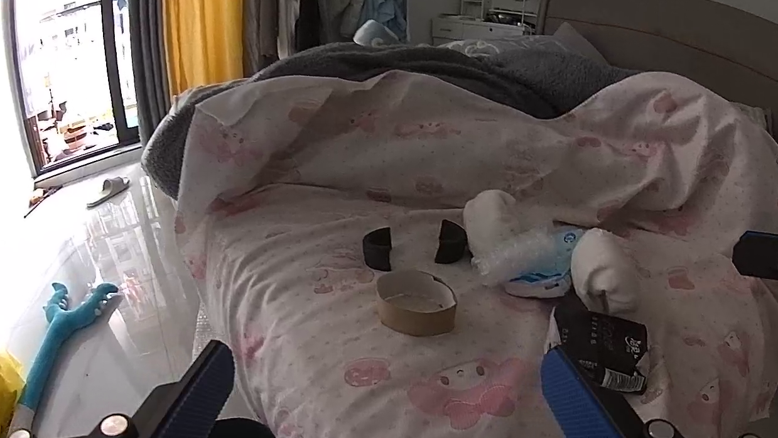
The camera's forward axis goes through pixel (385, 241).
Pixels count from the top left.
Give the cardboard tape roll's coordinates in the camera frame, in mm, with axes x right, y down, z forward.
[21, 44, 245]
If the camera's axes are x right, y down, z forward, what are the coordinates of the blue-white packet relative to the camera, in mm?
[123, 28, 276]
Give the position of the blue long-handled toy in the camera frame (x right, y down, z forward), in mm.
[-824, 228, 739]
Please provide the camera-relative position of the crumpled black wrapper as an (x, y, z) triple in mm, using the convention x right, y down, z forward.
[140, 68, 206]
